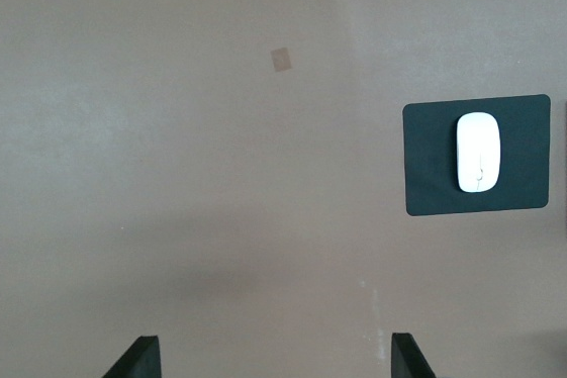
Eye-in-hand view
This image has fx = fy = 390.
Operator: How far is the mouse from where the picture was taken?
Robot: In this image, the depth of the mouse is roughly 543 millimeters.
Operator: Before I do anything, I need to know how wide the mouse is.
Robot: The mouse measures 58 millimeters across.
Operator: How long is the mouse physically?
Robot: The overall length of the mouse works out to 110 millimeters.
